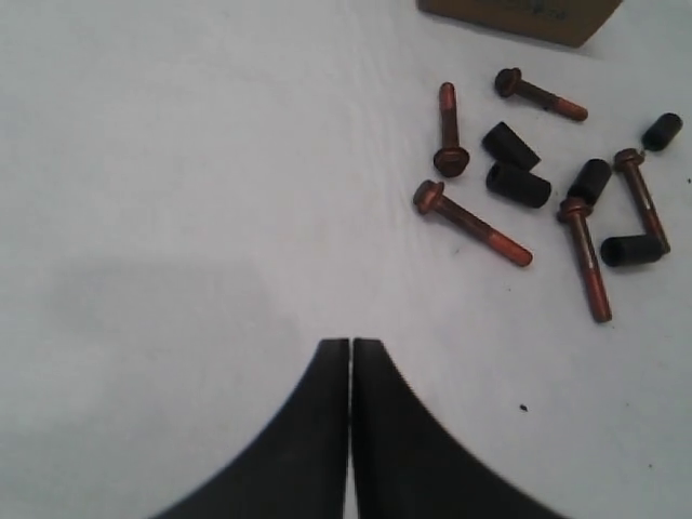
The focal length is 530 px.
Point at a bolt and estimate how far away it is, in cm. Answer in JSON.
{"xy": [428, 199], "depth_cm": 34.9}
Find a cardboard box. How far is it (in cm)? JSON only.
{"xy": [568, 22], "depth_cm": 46.3}
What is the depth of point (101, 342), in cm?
24.7
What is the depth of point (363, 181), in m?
0.371
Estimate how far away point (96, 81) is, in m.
0.345
